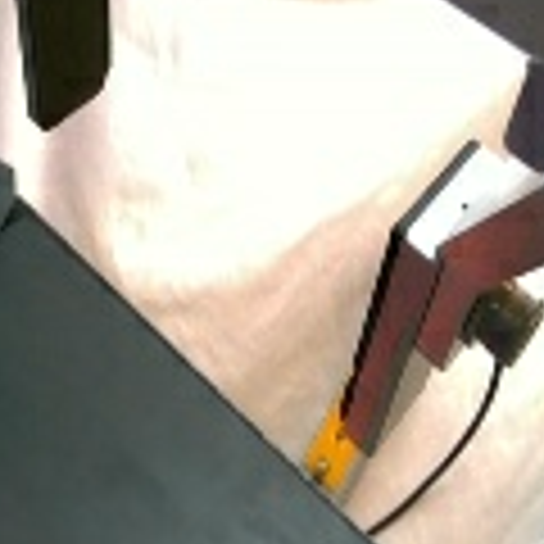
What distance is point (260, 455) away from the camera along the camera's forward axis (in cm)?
53.2

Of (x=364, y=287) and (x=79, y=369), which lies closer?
(x=79, y=369)

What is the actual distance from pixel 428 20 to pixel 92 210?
0.332m

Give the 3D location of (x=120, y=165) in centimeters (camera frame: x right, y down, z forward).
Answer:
(-15.3, -8.0, 71.1)

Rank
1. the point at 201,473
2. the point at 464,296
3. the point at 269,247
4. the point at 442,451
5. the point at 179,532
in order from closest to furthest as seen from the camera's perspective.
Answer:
the point at 464,296 → the point at 179,532 → the point at 201,473 → the point at 442,451 → the point at 269,247

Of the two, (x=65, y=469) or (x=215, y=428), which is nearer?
(x=65, y=469)

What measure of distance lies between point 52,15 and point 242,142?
0.547 m

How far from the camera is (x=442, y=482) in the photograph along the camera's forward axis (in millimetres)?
590

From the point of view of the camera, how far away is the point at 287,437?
622mm

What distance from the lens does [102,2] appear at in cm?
14.1

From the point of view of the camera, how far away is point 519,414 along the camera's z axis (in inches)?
22.86

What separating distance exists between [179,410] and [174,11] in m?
0.326

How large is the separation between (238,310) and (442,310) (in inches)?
21.02

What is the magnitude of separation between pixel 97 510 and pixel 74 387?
0.090 m

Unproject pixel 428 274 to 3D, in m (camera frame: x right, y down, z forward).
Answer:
(0.025, 0.001, 0.119)

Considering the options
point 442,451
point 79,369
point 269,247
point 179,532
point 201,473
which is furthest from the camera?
point 269,247

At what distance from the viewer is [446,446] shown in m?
0.600

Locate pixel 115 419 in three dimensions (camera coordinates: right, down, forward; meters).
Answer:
(-0.120, 0.085, 0.532)

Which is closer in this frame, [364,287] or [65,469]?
[65,469]

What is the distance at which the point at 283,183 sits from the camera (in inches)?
25.86

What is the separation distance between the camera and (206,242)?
26.24 inches

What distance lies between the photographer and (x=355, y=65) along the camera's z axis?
25.85 inches

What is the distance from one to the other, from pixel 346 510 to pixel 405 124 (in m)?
0.250
